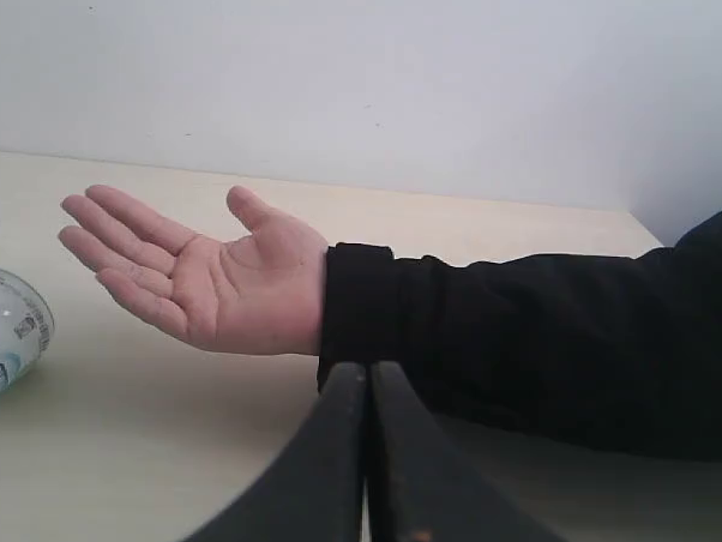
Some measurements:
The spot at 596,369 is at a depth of 308 mm.
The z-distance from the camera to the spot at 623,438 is 321 mm.
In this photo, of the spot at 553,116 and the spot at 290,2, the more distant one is the spot at 553,116.
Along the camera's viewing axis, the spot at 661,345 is 306 mm out.
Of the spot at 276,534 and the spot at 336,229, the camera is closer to the spot at 276,534.
